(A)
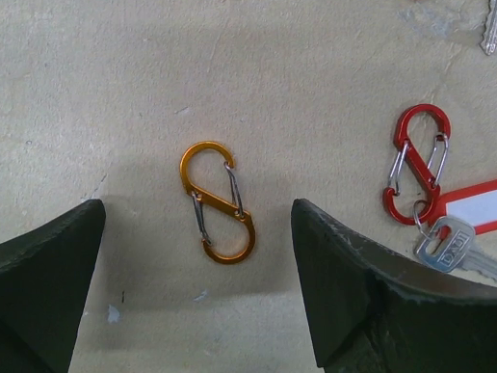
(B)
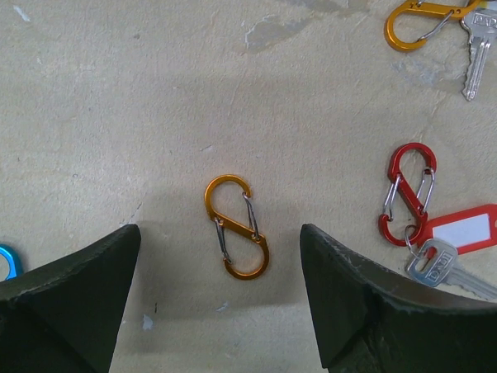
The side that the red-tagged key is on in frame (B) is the right.
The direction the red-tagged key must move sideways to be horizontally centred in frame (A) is left.
